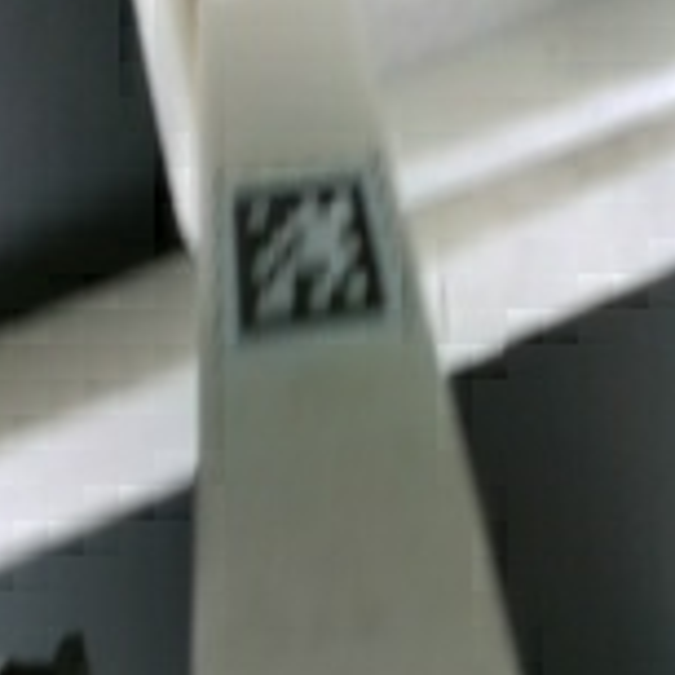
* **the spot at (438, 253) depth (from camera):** 17.6 centimeters.
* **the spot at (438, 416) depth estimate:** 8.1 centimeters.
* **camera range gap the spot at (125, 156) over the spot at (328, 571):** 11.7 centimeters.
